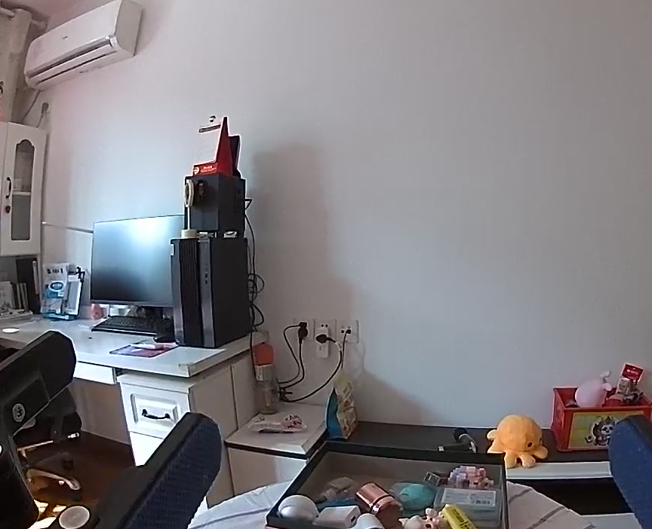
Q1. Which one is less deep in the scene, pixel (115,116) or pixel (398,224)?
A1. pixel (398,224)

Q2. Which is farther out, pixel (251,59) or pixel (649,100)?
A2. pixel (251,59)

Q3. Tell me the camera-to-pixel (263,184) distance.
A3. about 1.83 metres

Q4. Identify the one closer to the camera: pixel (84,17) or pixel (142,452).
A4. pixel (142,452)

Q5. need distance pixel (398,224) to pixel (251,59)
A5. about 0.97 metres

